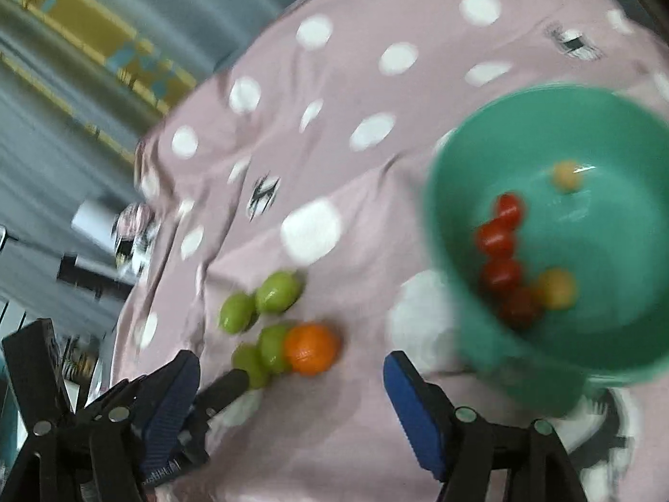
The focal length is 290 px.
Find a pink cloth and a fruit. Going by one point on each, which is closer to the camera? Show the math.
Pink cloth: at (298, 158), depth ≈ 43.8 cm
Fruit: at (312, 346), depth ≈ 21.3 cm
Compare the depths: 21.3 < 43.8
Closer to the camera: fruit
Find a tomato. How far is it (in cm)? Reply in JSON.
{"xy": [496, 240], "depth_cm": 16.3}
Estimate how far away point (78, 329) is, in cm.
190.7
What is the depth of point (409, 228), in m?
0.21
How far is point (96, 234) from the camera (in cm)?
106.5
